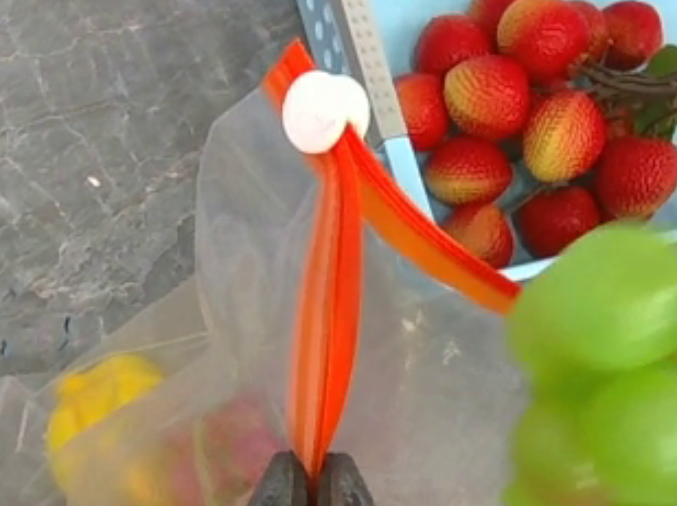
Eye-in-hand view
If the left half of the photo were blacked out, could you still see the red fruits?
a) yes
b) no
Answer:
a
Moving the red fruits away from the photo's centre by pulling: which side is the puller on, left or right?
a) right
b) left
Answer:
a
